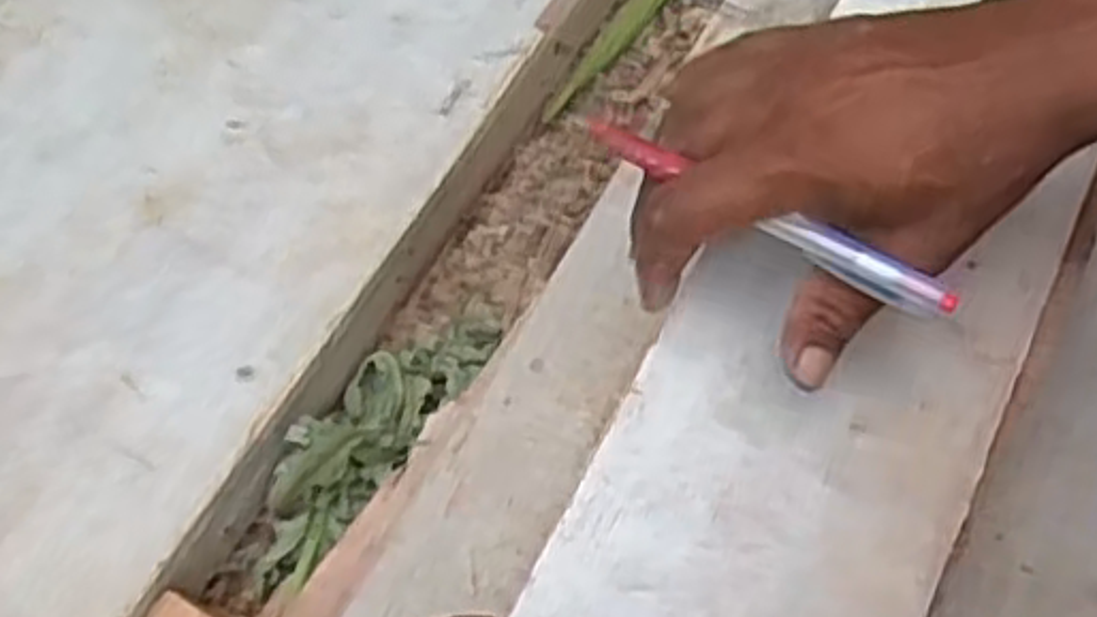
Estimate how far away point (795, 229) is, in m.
0.384
